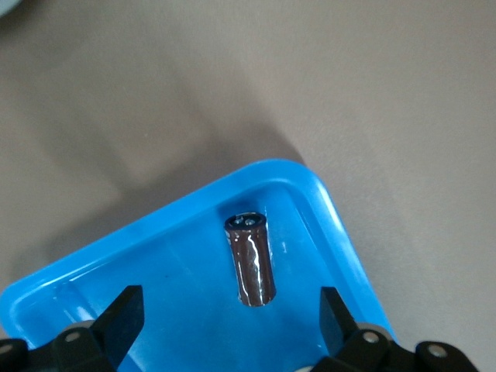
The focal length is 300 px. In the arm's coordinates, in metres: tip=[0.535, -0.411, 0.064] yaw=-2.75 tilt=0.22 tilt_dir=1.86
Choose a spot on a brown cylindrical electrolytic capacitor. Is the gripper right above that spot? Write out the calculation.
Brown cylindrical electrolytic capacitor: pixel (245, 229)
Where the gripper would land: (236, 262)
Gap right in the image: about 0.006 m
Gap up in the image: about 0.025 m
Image right, in the arm's axes = (cos(yaw), sin(yaw)) = (cos(-2.75), sin(-2.75)) = (-0.924, -0.382)
Image up, in the arm's axes = (-sin(yaw), cos(yaw)) = (0.382, -0.924)
Move = gap right * image right + gap up * image up = 0.006 * (-0.924, -0.382) + 0.025 * (0.382, -0.924) = (0.004, -0.025) m
Target = tip + move = (0.535, -0.411) + (0.004, -0.025) = (0.539, -0.436) m
Length of the move = sqrt(0.004^2 + (-0.025)^2) = 0.025 m
Lined up (within 0.02 m)? 0.025 >= 0.02, so no
